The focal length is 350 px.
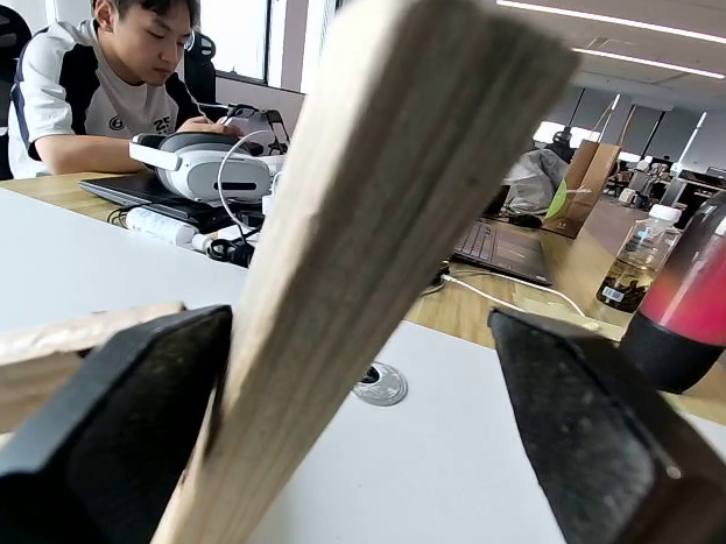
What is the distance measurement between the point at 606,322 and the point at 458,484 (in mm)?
440

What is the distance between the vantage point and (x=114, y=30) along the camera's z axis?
84.1 centimetres

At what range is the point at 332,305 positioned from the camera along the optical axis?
0.069 m

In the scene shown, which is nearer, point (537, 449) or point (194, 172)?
point (537, 449)

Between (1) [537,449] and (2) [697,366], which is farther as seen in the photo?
(2) [697,366]

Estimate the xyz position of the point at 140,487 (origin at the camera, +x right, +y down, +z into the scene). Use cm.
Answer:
(-3.9, 3.7, 5.9)

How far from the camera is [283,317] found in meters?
0.070

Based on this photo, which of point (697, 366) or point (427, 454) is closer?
point (427, 454)

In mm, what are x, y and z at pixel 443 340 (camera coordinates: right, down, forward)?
(91, 78, 397)

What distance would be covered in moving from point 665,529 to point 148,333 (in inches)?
3.41

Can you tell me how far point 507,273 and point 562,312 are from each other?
0.140 m

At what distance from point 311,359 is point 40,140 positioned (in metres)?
0.982

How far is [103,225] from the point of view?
51.2 cm

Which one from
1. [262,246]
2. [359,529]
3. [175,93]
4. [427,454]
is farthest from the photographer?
[175,93]

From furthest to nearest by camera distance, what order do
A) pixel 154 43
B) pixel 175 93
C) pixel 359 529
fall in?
pixel 175 93, pixel 154 43, pixel 359 529

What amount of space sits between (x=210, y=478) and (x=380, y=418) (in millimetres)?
207

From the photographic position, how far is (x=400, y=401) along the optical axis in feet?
0.979

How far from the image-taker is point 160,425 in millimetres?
63

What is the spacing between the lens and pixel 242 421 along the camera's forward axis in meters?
0.081

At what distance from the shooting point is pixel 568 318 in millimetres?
525

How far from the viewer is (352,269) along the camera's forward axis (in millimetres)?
66

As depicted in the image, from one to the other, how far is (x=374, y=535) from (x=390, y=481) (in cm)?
3.7

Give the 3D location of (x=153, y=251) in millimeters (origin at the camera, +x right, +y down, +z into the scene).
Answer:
(-276, -27, 468)
